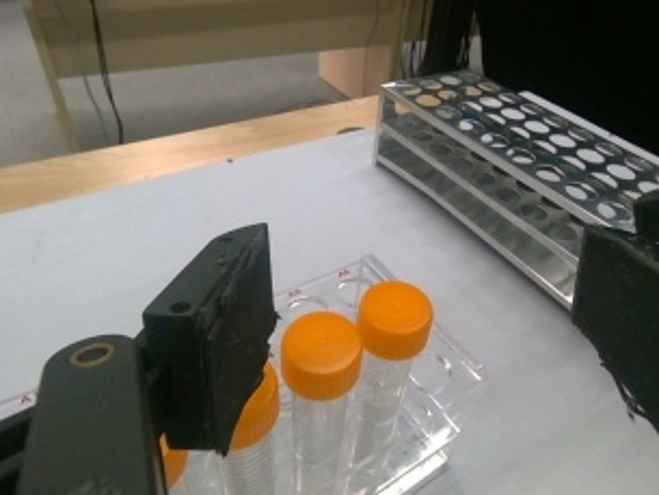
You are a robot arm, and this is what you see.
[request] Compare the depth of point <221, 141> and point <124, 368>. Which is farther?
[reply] point <221, 141>
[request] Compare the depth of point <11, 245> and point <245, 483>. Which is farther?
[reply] point <11, 245>
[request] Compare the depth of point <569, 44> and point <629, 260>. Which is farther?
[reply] point <569, 44>
